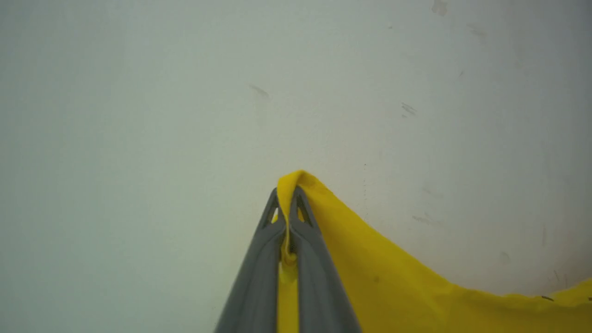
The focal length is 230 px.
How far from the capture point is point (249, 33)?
0.733 feet

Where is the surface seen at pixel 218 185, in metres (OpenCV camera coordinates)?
(-0.060, 0.018, 0.180)

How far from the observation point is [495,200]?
0.656ft

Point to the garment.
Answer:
[370,278]

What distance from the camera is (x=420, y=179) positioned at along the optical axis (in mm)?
188

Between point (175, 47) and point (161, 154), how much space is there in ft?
0.35

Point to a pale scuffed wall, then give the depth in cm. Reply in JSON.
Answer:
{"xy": [185, 92], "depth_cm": 21.1}

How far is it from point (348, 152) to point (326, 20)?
12.4 centimetres

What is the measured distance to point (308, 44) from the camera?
0.20 m

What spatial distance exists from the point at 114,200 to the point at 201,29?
0.18m

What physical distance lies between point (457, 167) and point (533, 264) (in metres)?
0.14

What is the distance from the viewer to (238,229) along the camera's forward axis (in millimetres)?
168

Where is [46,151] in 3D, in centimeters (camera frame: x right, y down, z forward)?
(-22.7, -1.0, 20.0)

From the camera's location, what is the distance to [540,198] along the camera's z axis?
0.21 m

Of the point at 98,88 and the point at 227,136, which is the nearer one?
the point at 227,136

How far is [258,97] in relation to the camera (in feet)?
0.63

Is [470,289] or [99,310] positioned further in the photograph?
[470,289]

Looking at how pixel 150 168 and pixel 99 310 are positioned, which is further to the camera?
pixel 150 168

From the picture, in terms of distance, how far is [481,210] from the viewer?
198mm
